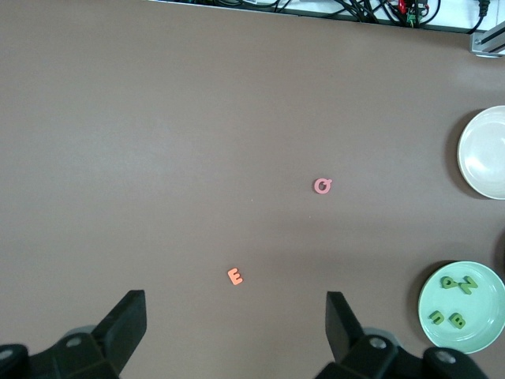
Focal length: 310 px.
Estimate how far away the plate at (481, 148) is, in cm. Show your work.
True size: about 17.4 cm
Opposite edges: (481, 112), (481, 193)
Apparent size = 193 - 112 = 81 px
Distance from the camera = focal length * true size / apparent size = 310 * 17.4 / 81 = 66.6 cm
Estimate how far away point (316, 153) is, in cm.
64.3
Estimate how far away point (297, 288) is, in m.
0.647
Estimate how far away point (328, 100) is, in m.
0.643
